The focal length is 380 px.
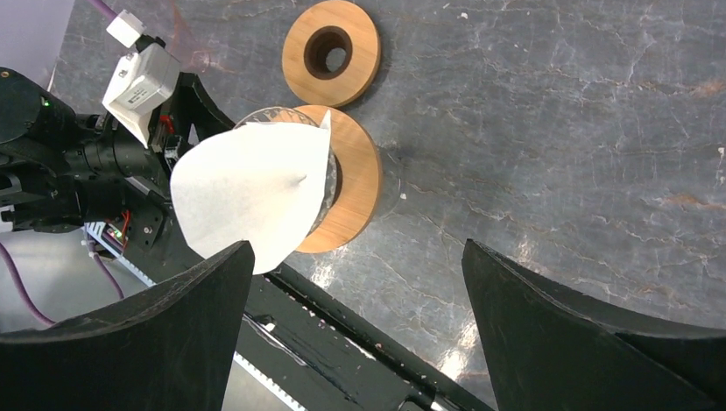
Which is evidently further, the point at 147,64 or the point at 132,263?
the point at 132,263

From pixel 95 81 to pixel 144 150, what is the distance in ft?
1.314

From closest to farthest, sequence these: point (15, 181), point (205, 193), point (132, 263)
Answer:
point (205, 193) < point (15, 181) < point (132, 263)

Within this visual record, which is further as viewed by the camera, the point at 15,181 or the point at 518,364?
the point at 15,181

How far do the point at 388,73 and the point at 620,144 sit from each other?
24.6cm

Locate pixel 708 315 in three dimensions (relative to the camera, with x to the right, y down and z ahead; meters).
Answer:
(0.309, 0.099, 0.336)

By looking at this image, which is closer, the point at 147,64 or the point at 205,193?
the point at 205,193

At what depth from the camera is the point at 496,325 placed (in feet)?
0.376

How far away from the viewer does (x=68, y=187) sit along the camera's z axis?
46.0 centimetres

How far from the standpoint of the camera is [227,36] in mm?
507

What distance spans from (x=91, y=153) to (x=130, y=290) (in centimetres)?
33.6

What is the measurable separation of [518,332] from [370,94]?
1.247 feet

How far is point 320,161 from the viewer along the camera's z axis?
0.190 m

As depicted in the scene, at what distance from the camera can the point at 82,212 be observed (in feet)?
1.652

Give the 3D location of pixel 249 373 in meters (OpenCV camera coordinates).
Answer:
(-0.154, 0.227, 0.507)

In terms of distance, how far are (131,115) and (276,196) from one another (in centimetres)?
16.1

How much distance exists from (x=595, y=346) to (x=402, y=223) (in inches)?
14.33

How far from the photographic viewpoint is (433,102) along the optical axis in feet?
1.362

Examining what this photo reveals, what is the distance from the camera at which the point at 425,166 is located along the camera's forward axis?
0.420 metres

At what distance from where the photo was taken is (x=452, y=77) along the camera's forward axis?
40.7 cm

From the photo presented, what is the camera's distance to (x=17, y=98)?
26.1cm

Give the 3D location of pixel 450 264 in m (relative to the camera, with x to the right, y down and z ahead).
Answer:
(0.096, 0.064, 0.414)

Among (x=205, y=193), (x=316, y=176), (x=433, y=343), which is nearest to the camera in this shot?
(x=316, y=176)
